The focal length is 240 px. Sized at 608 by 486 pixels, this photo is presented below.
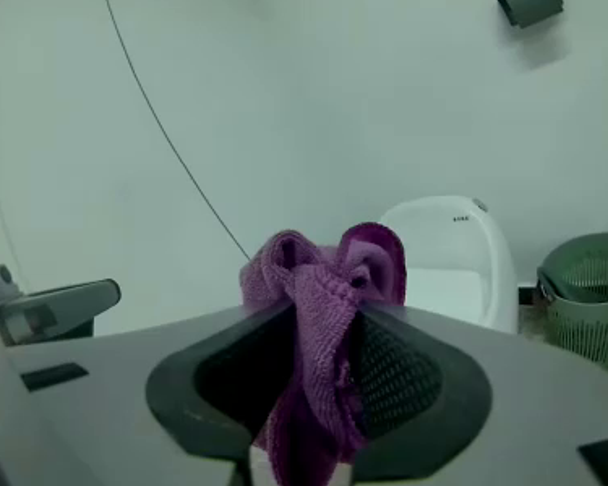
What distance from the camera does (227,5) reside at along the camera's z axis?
35.65 inches

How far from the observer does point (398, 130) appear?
894 millimetres

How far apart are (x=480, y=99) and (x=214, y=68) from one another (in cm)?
115.2

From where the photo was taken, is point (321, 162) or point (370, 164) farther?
point (321, 162)

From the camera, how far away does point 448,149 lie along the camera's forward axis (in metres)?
0.78

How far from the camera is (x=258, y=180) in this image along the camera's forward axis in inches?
43.17

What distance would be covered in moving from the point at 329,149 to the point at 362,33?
628mm

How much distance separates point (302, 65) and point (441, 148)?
33.05 inches

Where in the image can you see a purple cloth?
(320,329)

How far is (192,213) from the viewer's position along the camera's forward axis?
95.7 centimetres

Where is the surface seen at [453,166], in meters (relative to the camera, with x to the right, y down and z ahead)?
(0.572, -0.268, 0.802)

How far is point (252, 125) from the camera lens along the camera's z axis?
1.06m

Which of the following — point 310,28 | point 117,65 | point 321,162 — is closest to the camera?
point 117,65

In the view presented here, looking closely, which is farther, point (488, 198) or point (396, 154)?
point (396, 154)

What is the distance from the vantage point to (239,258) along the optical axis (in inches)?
42.16

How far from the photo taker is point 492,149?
2.158 feet

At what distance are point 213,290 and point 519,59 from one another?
4.507 feet

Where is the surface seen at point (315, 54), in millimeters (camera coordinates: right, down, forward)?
(47, -913, 955)
